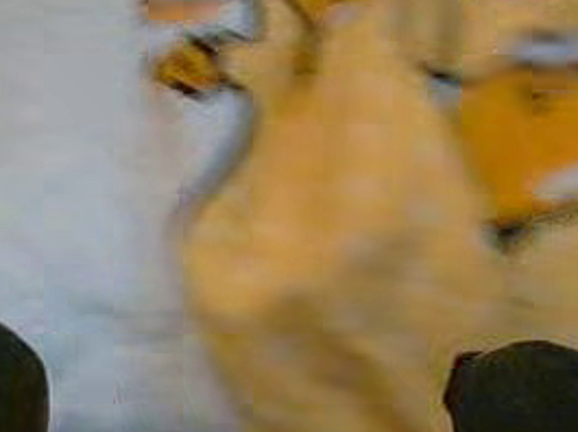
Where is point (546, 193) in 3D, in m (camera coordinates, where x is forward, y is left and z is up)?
(0.393, -0.108, 0.009)

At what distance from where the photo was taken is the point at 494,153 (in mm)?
424

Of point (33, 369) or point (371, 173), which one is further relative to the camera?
point (371, 173)

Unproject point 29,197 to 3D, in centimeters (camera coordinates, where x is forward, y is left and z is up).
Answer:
(45.6, 13.7, 1.0)

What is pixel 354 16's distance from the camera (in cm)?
45.4

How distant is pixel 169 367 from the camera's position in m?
0.39

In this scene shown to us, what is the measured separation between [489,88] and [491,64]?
0.02 m

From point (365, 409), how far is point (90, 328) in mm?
139

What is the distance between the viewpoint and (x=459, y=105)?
46.0 cm

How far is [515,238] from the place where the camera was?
15.11 inches

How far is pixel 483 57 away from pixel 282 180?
0.17m

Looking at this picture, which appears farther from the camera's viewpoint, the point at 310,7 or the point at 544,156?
the point at 310,7

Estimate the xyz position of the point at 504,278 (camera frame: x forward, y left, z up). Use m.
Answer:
(0.348, -0.081, -0.025)

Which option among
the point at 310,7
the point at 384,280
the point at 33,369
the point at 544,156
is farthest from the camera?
the point at 310,7

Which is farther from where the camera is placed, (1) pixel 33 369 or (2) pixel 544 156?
(2) pixel 544 156

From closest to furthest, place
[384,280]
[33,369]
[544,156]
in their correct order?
[33,369], [384,280], [544,156]

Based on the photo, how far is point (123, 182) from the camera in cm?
45.7

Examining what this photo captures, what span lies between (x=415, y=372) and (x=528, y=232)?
0.09m

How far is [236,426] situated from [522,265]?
0.14m

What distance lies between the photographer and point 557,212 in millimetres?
388

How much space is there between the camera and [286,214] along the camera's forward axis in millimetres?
367

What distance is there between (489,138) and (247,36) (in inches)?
5.48

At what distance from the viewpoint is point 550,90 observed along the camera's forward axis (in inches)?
17.94
